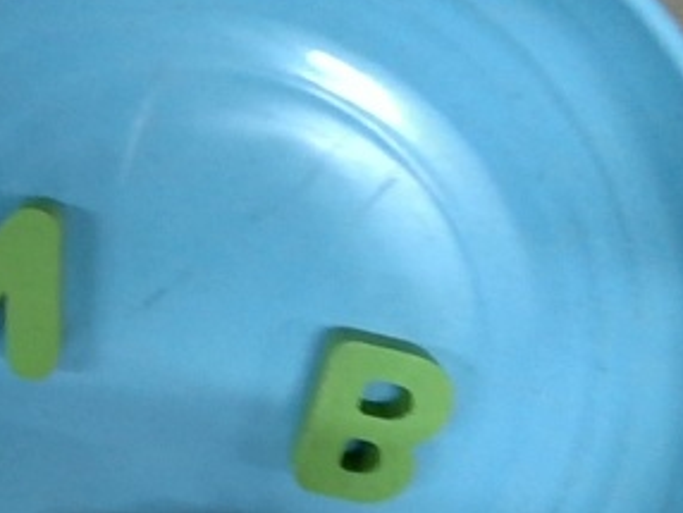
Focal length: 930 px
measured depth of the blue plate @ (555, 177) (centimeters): 16.0
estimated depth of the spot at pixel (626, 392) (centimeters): 17.0
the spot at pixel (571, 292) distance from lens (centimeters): 16.7
